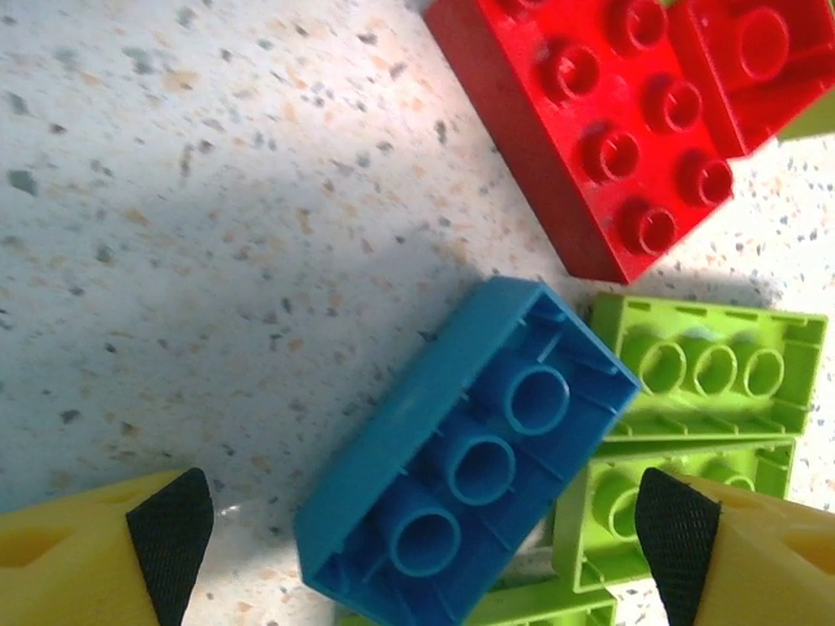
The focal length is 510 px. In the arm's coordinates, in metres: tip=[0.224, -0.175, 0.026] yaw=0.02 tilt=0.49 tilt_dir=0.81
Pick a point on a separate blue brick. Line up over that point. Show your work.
Separate blue brick: pixel (419, 515)
Going straight down, the gripper lands at: (424, 498)
Gap right in the image ≈ -0.002 m
Gap up in the image ≈ -0.001 m
Image right, in the arm's axes = (cos(yaw), sin(yaw)) = (cos(0.02), sin(0.02)) = (1.000, 0.020)
Image up, in the arm's axes = (-sin(yaw), cos(yaw)) = (-0.020, 1.000)
Move = gap right * image right + gap up * image up = -0.002 * (1.000, 0.020) + (-0.001) * (-0.020, 1.000) = (-0.002, -0.001) m
Target = tip + move = (0.224, -0.175) + (-0.002, -0.001) = (0.222, -0.176) m
Distance to move = sqrt((-0.002)^2 + (-0.001)^2) = 0.002 m
Lined up before the move (within 0.02 m)? 0.002 < 0.02, so yes
